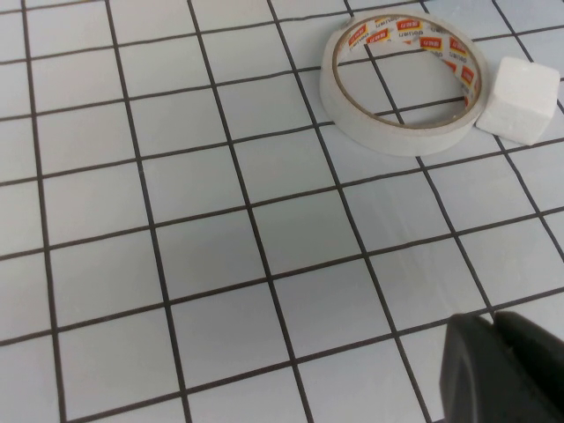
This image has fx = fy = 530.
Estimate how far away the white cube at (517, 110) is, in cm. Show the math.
True span ≈ 5.0 cm
Opposite edges: (506, 139), (536, 63)
Apparent span = √((536 − 506)² + (139 − 63)²) = 82 px
Depth = focal length × true span ÷ apparent span = 530 × 5.0 ÷ 82 = 32.3 cm
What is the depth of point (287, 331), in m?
0.26
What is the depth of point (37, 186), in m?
0.29
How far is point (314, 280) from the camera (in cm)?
27.8
